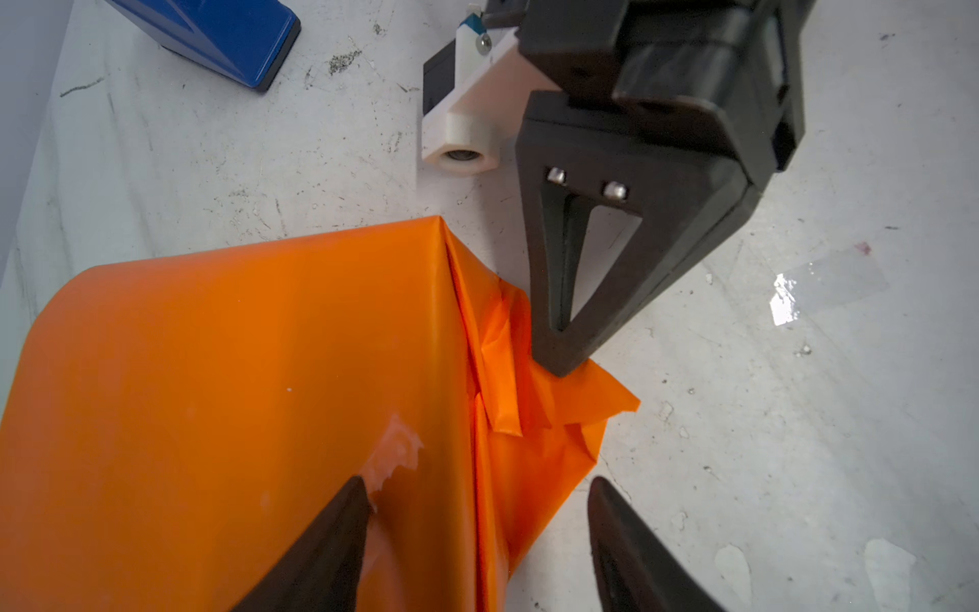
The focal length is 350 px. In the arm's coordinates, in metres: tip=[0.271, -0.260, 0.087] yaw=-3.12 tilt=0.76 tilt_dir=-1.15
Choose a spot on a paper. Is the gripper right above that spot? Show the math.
Paper: pixel (534, 391)
Spot straight below the gripper: (524, 460)
Error right in the picture ≈ 0.007 m
Error up in the picture ≈ 0.027 m
Picture right, in the arm's axes = (cos(yaw), sin(yaw)) = (cos(-3.12), sin(-3.12)) = (-1.000, -0.022)
Picture up, in the arm's axes = (-sin(yaw), cos(yaw)) = (0.022, -1.000)
Move = error right × picture right + error up × picture up = 0.007 × (-1.000, -0.022) + 0.027 × (0.022, -1.000) = (-0.006, -0.027) m
Target = tip + move = (0.271, -0.260) + (-0.006, -0.027) = (0.265, -0.287) m
Length of the move = √((-0.006)² + (-0.027)²) = 0.028 m
Lined up (within 0.02 m)? 0.028 ≥ 0.02, so no
